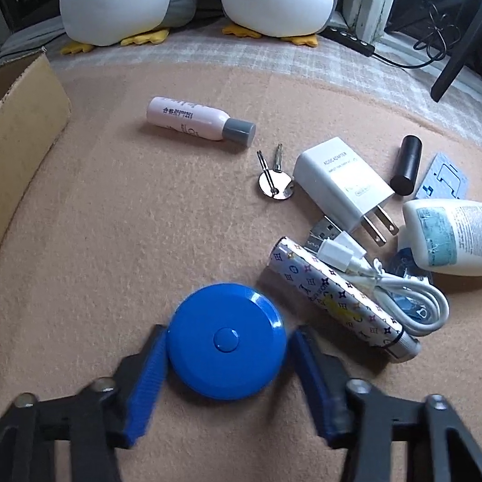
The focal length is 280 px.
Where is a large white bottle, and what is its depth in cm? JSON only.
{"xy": [462, 238], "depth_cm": 11.0}
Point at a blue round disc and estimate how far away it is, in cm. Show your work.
Pixel: (227, 338)
Opposite edges: (167, 341), (286, 341)
Span in pixels = 286 - 167 = 119 px
Actual span: about 4.9 cm
Depth = focal length * actual span / span in pixels = 280 * 4.9 / 119 = 11.5 cm
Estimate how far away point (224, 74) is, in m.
0.200
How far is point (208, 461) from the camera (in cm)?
10.3
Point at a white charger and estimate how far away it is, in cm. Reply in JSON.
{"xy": [346, 188], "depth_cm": 12.8}
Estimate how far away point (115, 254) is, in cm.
14.0
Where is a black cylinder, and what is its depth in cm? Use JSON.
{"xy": [409, 156], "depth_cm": 15.0}
